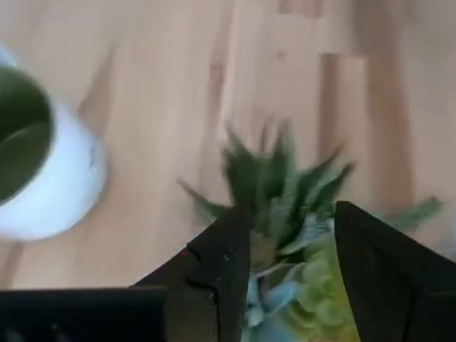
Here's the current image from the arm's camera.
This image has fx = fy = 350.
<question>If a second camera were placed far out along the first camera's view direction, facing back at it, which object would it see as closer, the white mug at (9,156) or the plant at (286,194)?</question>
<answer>the white mug</answer>
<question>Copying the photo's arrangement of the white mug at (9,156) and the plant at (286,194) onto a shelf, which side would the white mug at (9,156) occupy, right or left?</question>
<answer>left</answer>
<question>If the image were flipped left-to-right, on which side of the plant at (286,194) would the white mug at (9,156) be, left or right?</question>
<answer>right</answer>
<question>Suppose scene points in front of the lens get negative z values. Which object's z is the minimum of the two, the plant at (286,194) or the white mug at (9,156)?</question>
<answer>the white mug</answer>
